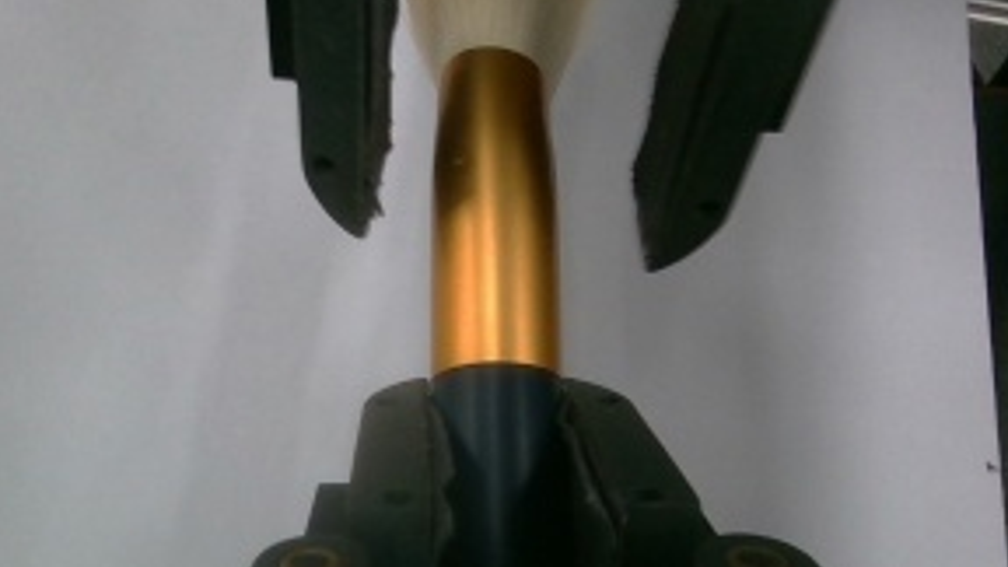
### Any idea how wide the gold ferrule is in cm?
1.4 centimetres

